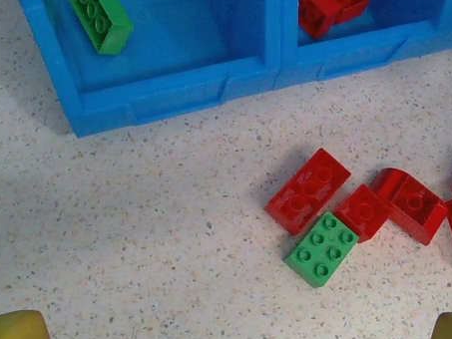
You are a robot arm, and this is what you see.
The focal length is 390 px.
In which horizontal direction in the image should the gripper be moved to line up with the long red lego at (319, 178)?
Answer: right
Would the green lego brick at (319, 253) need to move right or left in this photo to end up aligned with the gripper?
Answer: left
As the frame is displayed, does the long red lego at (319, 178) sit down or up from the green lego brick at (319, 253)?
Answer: up
